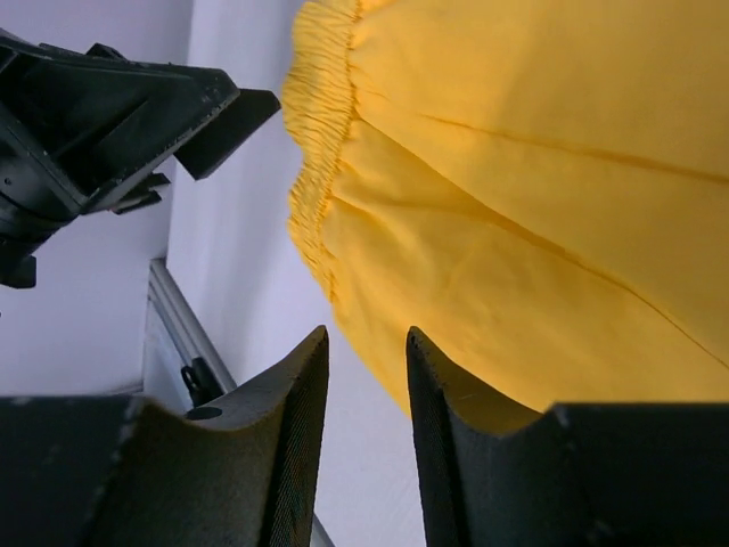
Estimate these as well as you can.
Input: For this image, determine the depth of the yellow shorts at column 513, row 171. (Unit: millimetres) No need to be exact. Just the number.
Output: 208
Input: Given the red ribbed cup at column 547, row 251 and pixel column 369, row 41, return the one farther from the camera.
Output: No red ribbed cup visible.
